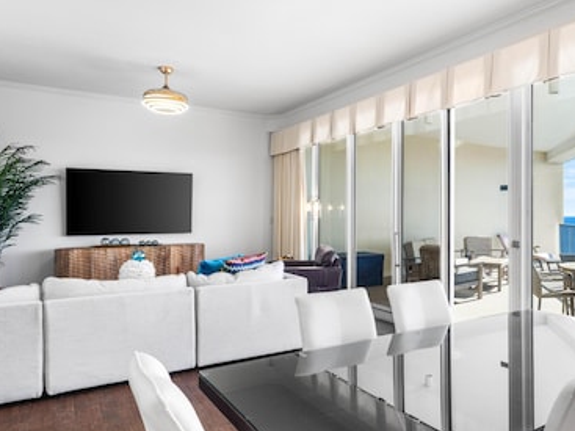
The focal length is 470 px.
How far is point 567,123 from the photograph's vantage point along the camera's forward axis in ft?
10.6

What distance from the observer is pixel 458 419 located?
126 centimetres

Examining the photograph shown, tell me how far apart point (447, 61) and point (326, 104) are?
7.68ft

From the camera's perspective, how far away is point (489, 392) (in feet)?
4.75

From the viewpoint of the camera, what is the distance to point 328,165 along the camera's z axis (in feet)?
21.3

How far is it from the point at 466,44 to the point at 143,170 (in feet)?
15.5

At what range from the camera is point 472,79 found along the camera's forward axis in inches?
146

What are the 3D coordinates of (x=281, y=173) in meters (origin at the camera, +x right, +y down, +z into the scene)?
(-0.05, -0.65, 7.37)

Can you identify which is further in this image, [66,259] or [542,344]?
[66,259]

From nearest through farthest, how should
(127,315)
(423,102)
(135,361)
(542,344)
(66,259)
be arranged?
(135,361) < (542,344) < (127,315) < (423,102) < (66,259)

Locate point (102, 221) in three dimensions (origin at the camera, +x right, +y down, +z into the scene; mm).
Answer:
(-2329, 84, 6683)

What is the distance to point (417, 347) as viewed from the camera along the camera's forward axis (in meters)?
1.98

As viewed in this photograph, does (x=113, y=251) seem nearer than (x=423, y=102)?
No

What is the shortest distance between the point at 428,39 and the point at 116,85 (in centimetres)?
389

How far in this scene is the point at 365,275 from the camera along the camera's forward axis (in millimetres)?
5702

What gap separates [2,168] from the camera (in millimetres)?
6178

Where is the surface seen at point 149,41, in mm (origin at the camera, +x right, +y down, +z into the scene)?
(-1179, -1546, 4500)

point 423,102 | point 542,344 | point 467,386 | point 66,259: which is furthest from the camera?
point 66,259

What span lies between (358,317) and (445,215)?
245 centimetres

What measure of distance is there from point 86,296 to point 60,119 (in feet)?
12.4

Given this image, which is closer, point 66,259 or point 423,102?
point 423,102

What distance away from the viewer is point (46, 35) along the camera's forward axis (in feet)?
14.8

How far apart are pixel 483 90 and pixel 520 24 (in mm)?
546
